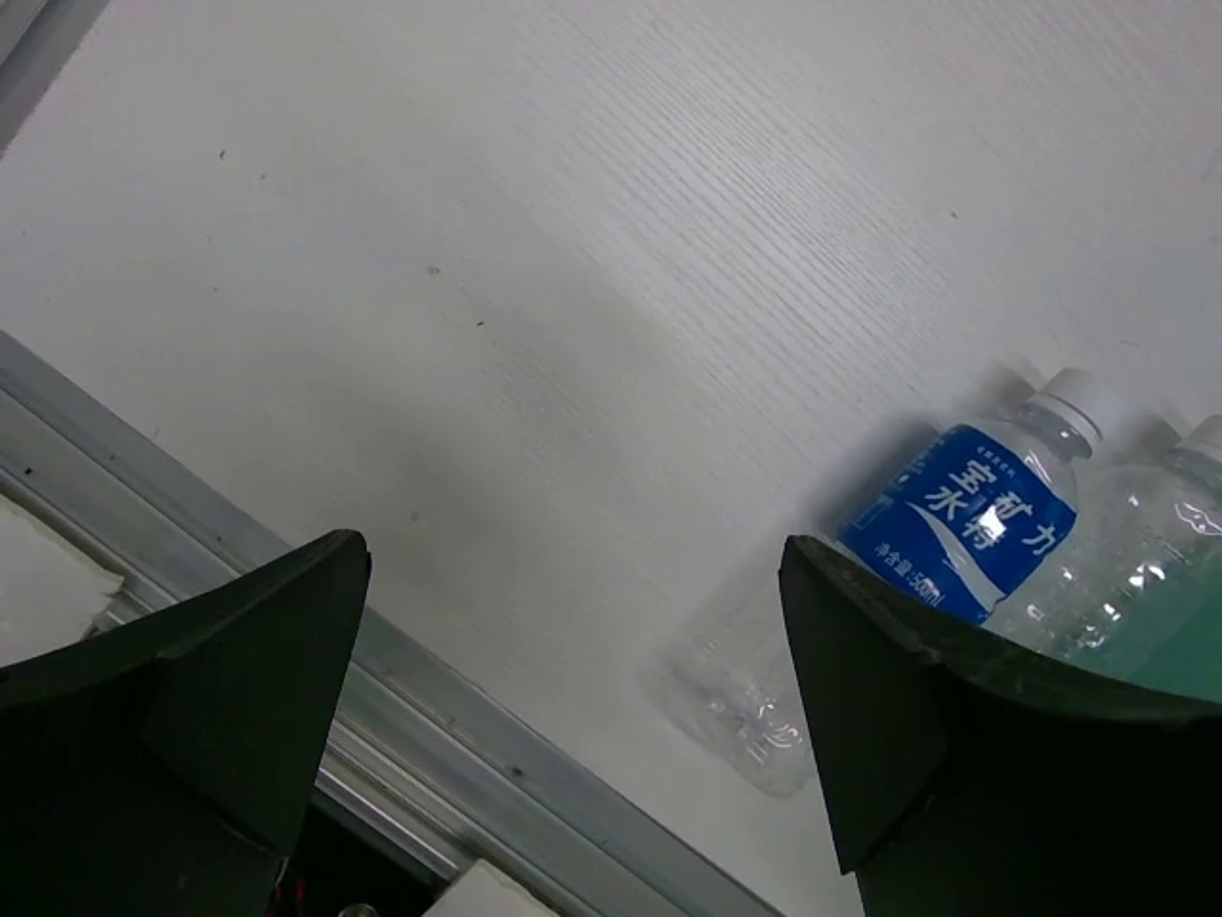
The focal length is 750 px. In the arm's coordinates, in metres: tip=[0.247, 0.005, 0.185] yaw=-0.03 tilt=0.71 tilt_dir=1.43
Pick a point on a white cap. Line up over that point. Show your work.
White cap: at (1075, 396)
Spot straight below the gripper: (549, 433)
Gap right in the picture ≈ 0.202 m
Gap up in the picture ≈ 0.018 m
Picture right, in the arm's axes = (cos(yaw), sin(yaw)) = (cos(-0.03), sin(-0.03)) = (1.000, -0.030)
Picture up, in the arm's axes = (-sin(yaw), cos(yaw)) = (0.030, 1.000)
Move = gap right · picture right + gap up · picture up = 0.202 · (1.000, -0.030) + 0.018 · (0.030, 1.000) = (0.203, 0.012) m
Target = tip + move = (0.247, 0.005) + (0.203, 0.012) = (0.450, 0.017) m
Length of the move = √(0.203² + 0.012²) = 0.203 m
Lined up before moving (within 0.02 m)? 0.203 ≥ 0.02, so no
